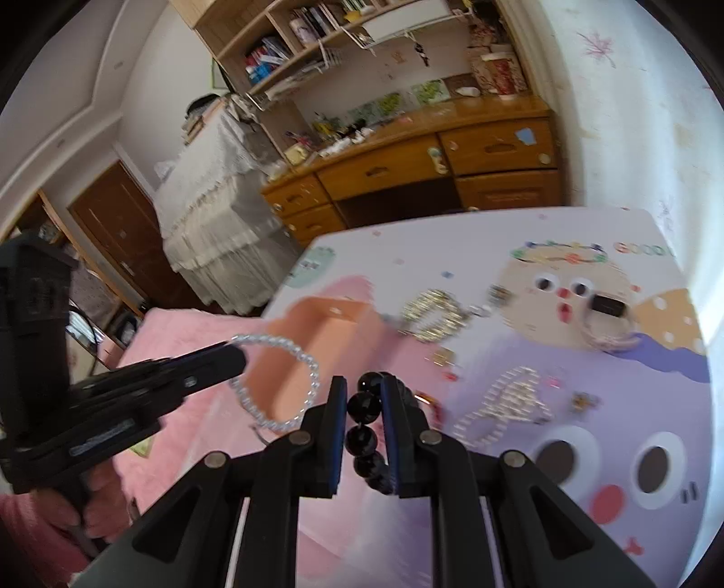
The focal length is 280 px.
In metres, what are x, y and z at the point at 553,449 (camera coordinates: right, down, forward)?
(0.153, 0.111, 0.164)

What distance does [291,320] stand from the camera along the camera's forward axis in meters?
0.375

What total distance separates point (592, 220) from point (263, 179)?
1.355 metres

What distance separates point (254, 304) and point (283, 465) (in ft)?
6.116

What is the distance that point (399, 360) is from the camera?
0.297m

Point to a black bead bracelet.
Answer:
(362,434)

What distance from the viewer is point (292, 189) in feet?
3.438

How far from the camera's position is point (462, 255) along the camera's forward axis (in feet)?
1.170

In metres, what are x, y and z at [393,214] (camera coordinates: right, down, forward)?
(0.120, -0.380, 1.037)

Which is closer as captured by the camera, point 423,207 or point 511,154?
point 511,154

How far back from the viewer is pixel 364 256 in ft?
1.519

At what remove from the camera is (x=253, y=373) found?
13.24 inches

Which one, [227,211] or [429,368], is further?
[227,211]

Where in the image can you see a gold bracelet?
(435, 314)

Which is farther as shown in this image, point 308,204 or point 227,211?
point 227,211

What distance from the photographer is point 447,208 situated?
34.69 inches

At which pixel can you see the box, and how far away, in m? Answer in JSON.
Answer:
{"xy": [317, 335], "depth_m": 0.386}

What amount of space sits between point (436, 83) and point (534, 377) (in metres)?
1.261

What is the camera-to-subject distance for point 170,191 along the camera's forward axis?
5.129ft

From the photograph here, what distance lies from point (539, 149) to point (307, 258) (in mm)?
682

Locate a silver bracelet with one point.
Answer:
(507, 403)
